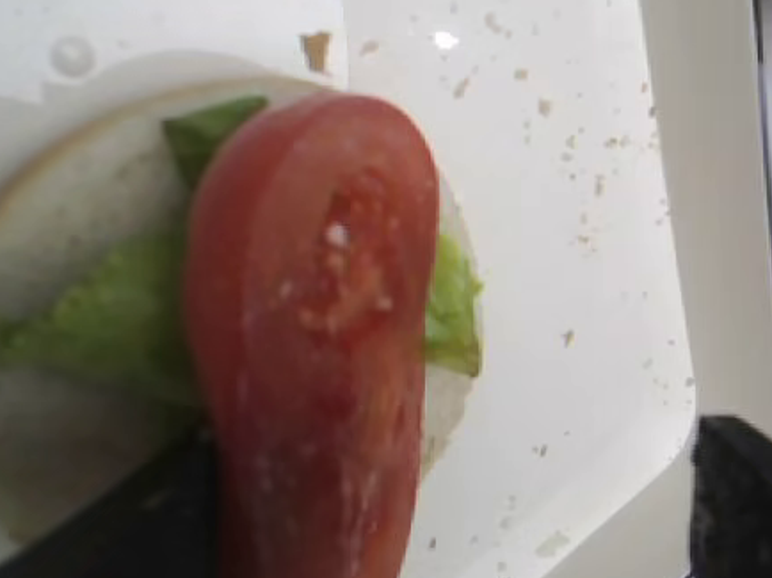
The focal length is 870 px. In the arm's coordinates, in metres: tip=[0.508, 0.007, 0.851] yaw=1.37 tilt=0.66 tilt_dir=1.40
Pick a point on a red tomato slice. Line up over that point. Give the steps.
Red tomato slice: at (312, 248)
Going straight down, the gripper lands at: (414, 438)
Error right in the image ≈ -0.015 m
Error up in the image ≈ 0.033 m
Image right, in the arm's axes = (cos(yaw), sin(yaw)) = (cos(1.37), sin(1.37)) = (0.199, 0.980)
Image up, in the arm's axes = (-sin(yaw), cos(yaw)) = (-0.980, 0.199)
Move = error right × image right + error up × image up = -0.015 × (0.199, 0.980) + 0.033 × (-0.980, 0.199) = (-0.035, -0.008) m
Goal = tip + move = (0.508, 0.007) + (-0.035, -0.008) = (0.473, -0.001) m
Distance to move = √((-0.035)² + (-0.008)²) = 0.036 m
Already lined up (within 0.02 m)? 0.036 ≥ 0.02, so no
